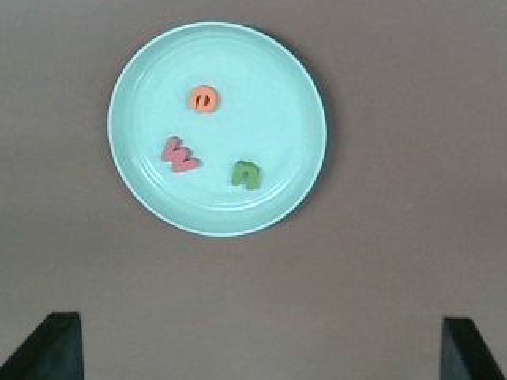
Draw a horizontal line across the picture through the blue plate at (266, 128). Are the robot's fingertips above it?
no
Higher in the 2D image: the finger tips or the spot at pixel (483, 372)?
the finger tips
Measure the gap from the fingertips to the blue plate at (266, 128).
0.401 m
